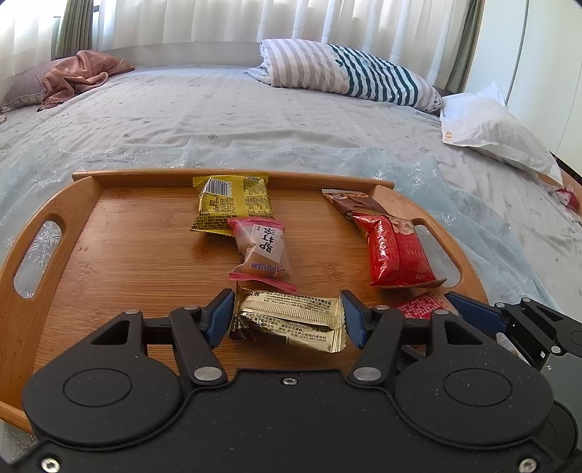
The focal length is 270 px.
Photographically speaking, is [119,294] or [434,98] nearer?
[119,294]

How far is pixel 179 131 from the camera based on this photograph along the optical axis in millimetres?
394

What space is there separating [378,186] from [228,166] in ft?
0.606

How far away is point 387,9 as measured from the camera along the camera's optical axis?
3.637ft

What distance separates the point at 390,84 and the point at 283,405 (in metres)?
1.299

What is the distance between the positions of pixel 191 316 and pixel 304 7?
1567 mm

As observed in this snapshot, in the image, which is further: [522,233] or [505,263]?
[522,233]

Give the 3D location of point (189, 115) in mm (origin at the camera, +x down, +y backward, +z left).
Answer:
(-222, -472, 196)

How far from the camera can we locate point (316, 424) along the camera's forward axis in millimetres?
44

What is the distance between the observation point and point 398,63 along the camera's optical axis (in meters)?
1.316

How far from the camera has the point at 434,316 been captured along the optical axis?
0.090 meters

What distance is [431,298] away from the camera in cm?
18.2

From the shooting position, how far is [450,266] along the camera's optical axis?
0.689 ft

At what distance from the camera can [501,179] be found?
0.564 m

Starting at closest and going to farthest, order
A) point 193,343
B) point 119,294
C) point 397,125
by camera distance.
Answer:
point 193,343
point 119,294
point 397,125

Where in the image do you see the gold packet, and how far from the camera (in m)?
[291, 320], 0.136 m

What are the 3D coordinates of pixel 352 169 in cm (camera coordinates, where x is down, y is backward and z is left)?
(-8.1, -35.8, -8.5)

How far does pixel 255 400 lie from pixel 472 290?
8.00 inches
